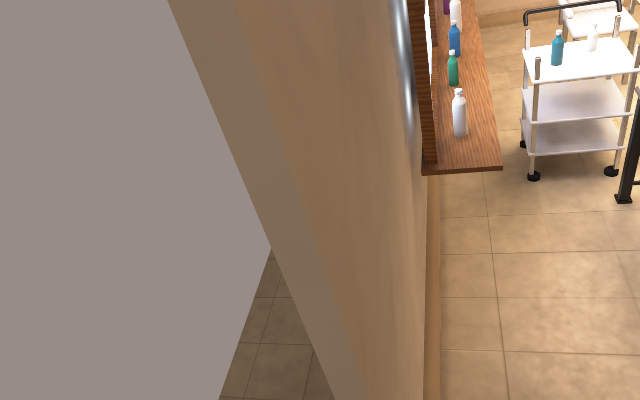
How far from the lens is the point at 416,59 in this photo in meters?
2.021

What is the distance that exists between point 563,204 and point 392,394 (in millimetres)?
2354

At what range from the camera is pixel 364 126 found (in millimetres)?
1241

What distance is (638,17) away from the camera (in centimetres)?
496.3

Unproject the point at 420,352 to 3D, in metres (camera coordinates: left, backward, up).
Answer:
(-0.489, -2.307, -0.742)

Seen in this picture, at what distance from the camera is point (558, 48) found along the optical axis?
2965mm

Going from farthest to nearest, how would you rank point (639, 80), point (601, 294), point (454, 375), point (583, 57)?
point (639, 80)
point (583, 57)
point (601, 294)
point (454, 375)

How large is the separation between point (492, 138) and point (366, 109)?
1356mm

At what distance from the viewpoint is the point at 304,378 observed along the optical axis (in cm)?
266.6

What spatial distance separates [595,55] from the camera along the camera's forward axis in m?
3.032

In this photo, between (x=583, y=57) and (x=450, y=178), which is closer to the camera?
(x=583, y=57)

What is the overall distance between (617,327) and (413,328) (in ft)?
3.987

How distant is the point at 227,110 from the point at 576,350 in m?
2.469

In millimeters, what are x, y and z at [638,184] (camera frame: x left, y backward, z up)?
(-2019, -3008, 98)

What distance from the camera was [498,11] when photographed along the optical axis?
5.556 metres

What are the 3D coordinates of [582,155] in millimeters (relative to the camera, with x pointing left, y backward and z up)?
(-1960, -3542, 332)

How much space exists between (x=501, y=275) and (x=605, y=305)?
0.556 meters

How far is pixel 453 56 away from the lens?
109.67 inches

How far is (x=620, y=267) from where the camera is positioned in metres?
2.741

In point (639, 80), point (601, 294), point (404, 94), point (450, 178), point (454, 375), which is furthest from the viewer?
point (639, 80)

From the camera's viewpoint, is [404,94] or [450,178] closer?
[404,94]

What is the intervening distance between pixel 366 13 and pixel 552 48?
7.026ft

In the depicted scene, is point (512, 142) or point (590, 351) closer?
point (590, 351)
